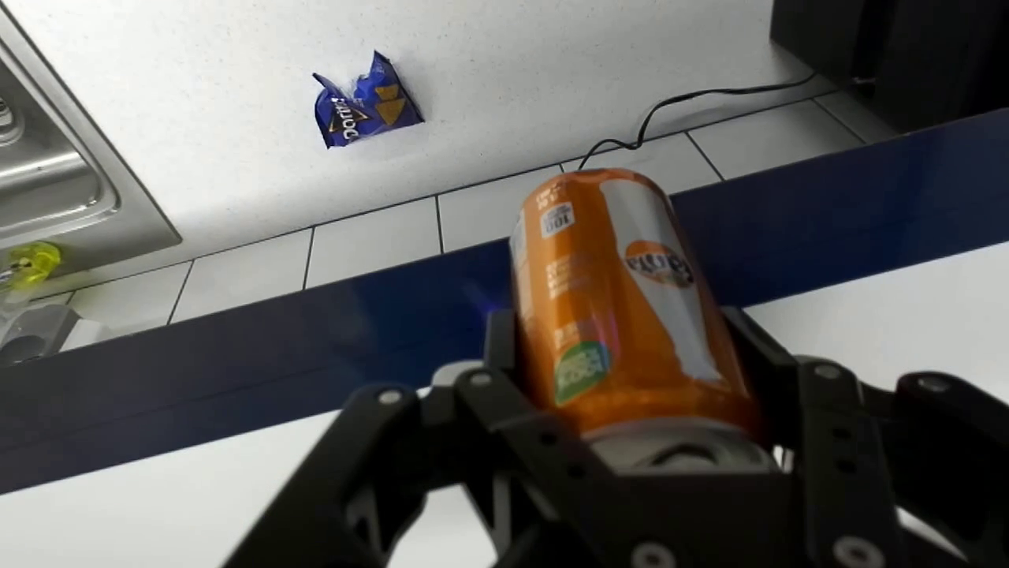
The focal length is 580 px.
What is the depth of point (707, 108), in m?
0.889
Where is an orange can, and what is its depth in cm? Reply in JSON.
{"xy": [628, 353], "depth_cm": 12.6}
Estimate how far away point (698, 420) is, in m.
0.117
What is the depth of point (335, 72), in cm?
76.5
